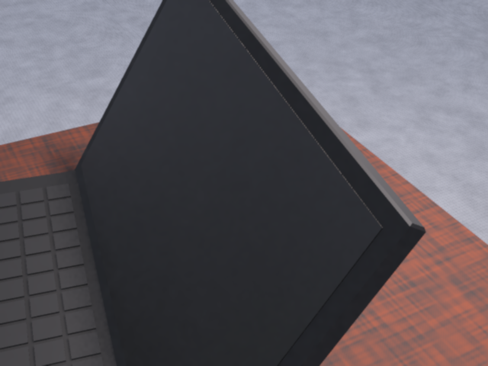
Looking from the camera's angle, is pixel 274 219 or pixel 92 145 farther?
pixel 92 145

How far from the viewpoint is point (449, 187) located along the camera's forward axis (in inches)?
62.30

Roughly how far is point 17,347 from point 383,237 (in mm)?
241

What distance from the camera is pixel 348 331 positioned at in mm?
411

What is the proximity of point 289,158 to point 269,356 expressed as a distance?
83mm

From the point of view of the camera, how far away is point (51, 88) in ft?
6.324

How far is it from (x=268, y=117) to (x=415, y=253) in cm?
20.9

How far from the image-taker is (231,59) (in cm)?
35.8

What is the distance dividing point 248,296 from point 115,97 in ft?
0.832

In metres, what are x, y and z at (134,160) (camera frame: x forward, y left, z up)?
(0.428, 0.069, 0.014)

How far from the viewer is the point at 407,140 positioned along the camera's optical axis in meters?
1.750

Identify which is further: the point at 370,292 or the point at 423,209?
the point at 423,209

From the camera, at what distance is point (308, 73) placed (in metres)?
2.051

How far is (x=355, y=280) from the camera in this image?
23.6 cm

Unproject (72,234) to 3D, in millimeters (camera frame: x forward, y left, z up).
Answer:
(458, 116, -35)

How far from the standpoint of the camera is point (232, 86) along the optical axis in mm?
348

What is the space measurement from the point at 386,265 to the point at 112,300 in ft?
0.700

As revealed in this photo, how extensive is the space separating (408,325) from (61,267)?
0.726 feet

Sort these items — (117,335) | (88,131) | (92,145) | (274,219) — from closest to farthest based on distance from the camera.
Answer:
(274,219) < (117,335) < (92,145) < (88,131)

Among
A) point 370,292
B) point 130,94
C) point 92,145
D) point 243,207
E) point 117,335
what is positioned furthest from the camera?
point 92,145

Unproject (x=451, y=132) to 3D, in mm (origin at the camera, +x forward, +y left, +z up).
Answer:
(1790, -549, 135)

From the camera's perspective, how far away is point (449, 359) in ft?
1.296

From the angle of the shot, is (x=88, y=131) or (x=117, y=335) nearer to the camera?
(x=117, y=335)
